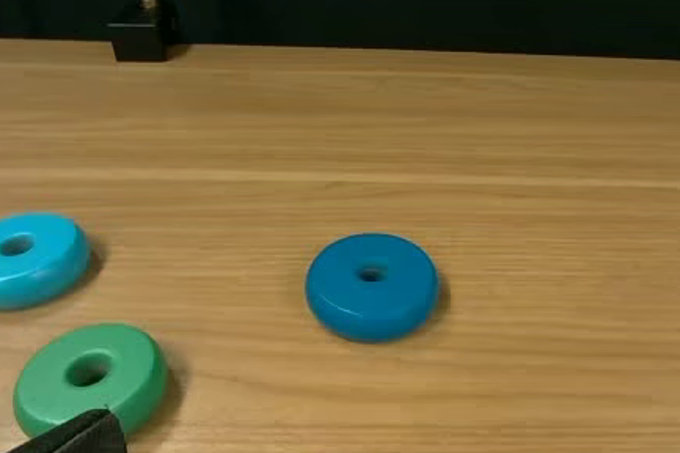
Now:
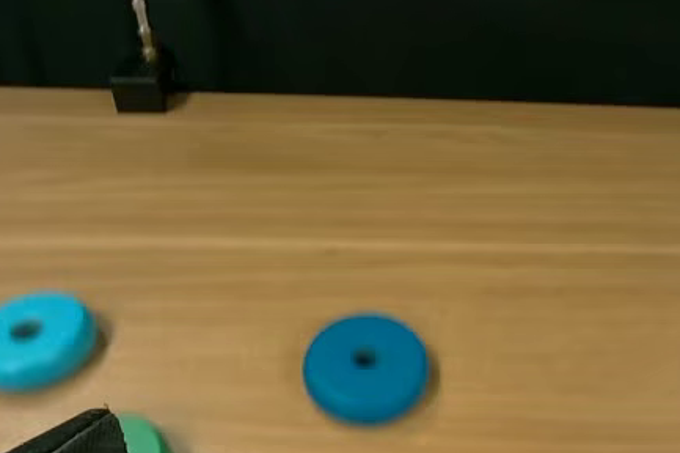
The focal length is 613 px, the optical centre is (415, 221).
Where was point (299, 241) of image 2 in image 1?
[302, 173]
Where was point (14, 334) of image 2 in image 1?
[4, 251]
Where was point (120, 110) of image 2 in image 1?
[119, 60]
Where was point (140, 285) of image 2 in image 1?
[137, 212]
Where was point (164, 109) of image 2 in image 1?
[164, 58]
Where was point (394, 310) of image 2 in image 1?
[401, 236]
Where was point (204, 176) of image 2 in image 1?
[205, 115]
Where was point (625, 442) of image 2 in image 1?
[645, 359]
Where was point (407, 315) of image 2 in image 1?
[414, 240]
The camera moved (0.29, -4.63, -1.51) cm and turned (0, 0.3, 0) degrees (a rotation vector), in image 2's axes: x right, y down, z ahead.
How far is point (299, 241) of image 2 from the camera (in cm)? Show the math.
In image 1: (302, 173)
Lens distortion: small
Without the rotation = (302, 173) rotated by (0, -0.3, 0) degrees = (299, 173)
Parallax in y = 173 - 241 = -68 px
Pixels from centre = 173 - 221 = -48 px
Depth = (focal length * move down - pixels from centre * move ahead) / parallax = (613 * (-4.63) - (-48) * (-1.51)) / (-68) = (-2838.19 - 72.48) / (-68) = -2910.67 / (-68) = 42.8 cm
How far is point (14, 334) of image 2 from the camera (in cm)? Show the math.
In image 1: (4, 251)
Lens distortion: small
Without the rotation = (4, 251) rotated by (0, -0.3, 0) degrees = (-1, 251)
Parallax in y = 251 - 334 = -83 px
Pixels from centre = 251 - 221 = 30 px
Depth = (focal length * move down - pixels from centre * move ahead) / parallax = (613 * (-4.63) - 30 * (-1.51)) / (-83) = (-2838.19 - (-45.3)) / (-83) = -2792.89 / (-83) = 33.6 cm
